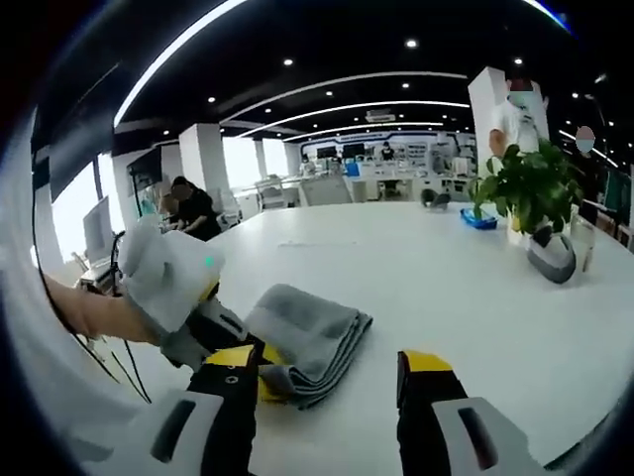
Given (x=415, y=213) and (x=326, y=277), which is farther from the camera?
(x=415, y=213)

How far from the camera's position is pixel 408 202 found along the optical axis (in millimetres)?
1063

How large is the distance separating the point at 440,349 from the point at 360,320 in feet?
0.396

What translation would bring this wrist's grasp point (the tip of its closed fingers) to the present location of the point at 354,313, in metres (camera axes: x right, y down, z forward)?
(0.030, 0.032, 0.150)

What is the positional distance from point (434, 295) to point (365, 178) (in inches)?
109.31

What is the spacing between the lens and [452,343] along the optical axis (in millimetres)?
223

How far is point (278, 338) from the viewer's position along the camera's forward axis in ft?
0.861

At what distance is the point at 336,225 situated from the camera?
810 millimetres

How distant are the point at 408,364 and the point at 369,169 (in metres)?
3.124

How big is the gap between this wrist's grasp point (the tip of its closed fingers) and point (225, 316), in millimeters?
131

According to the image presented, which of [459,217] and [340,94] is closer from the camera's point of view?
[459,217]

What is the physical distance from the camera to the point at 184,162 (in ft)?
10.051

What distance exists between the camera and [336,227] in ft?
2.585

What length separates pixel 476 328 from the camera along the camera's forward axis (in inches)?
9.08

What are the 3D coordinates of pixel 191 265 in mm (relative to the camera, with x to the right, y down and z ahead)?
(-91, 10, 123)

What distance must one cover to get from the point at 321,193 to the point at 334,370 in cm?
172.2

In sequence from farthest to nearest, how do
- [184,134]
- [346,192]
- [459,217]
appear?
[184,134] > [346,192] > [459,217]

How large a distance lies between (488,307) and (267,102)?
14.653 feet

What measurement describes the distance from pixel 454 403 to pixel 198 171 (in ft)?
13.265

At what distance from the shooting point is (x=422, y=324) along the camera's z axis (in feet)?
0.890

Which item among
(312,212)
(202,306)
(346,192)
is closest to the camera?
(202,306)

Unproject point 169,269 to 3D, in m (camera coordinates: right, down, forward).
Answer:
(-0.104, 0.013, 0.114)

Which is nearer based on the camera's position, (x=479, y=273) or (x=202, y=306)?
(x=202, y=306)

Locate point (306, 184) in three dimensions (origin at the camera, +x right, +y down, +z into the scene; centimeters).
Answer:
(-15.4, -57.8, 179.3)

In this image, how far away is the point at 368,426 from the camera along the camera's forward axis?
14.8 cm

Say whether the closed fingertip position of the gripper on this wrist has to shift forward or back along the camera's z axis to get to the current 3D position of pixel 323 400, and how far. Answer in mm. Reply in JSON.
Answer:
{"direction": "forward", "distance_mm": 60}

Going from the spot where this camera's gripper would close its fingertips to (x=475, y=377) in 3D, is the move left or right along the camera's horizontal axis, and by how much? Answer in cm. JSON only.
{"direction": "right", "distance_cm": 16.7}
